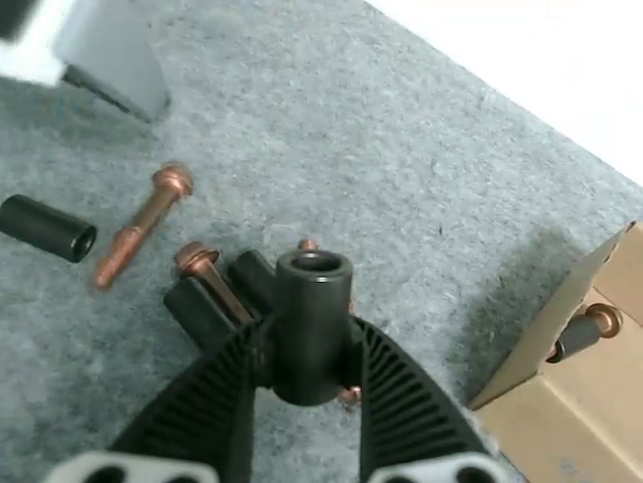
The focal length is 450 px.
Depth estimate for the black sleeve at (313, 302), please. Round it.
About 0.11 meters.
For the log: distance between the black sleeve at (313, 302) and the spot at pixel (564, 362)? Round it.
Approximately 0.19 meters.
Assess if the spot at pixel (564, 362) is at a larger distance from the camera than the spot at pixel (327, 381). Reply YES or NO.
YES
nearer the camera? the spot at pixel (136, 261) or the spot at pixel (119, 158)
The spot at pixel (136, 261) is in front.
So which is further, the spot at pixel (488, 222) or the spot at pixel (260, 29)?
The more distant is the spot at pixel (260, 29).
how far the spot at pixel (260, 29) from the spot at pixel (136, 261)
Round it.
My estimate is 0.23 meters.
